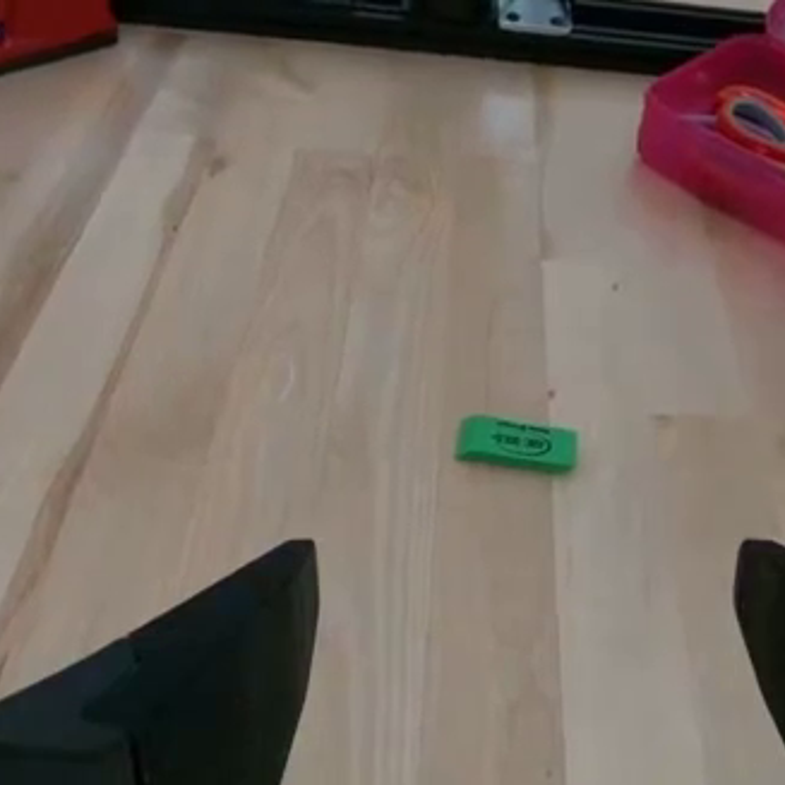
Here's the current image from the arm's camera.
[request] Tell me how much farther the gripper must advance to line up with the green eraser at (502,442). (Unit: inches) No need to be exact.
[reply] 8
